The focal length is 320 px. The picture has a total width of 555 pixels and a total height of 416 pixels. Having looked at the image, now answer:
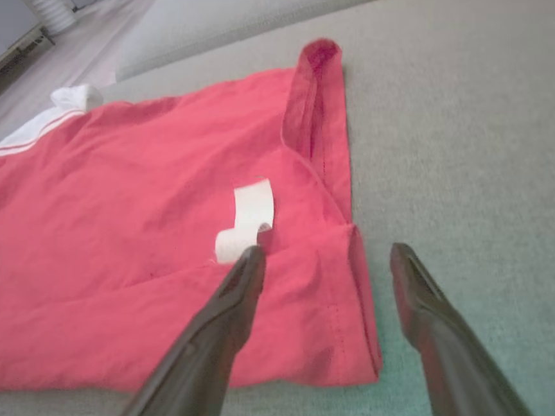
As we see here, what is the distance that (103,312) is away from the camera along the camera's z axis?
19.2 cm

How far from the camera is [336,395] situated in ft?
0.44

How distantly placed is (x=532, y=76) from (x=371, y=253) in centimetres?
16.9

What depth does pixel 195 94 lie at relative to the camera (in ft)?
1.01

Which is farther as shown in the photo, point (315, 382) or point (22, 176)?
point (22, 176)

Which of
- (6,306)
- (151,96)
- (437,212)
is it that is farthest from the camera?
(151,96)

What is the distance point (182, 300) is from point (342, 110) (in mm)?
164

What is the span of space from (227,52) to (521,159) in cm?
33.5

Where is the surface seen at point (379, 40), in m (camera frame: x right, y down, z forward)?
(0.092, -0.151, 0.282)

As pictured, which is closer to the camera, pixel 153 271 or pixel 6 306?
pixel 153 271

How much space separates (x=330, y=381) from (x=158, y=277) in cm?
11.6

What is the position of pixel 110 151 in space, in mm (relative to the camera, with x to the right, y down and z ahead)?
(-142, -48, 295)

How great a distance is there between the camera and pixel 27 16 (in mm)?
2642

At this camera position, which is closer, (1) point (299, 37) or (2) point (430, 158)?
(2) point (430, 158)

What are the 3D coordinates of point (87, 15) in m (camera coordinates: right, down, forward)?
(-1.744, -1.785, 3.224)

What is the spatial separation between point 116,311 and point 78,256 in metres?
0.07

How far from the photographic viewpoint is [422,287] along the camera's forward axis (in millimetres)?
81

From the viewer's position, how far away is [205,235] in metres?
0.20

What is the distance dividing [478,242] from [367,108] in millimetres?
125

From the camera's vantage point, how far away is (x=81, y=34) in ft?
8.90

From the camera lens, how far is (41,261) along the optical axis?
0.24 metres

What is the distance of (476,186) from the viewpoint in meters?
0.16

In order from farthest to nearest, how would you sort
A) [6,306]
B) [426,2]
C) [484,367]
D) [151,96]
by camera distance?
[151,96], [426,2], [6,306], [484,367]
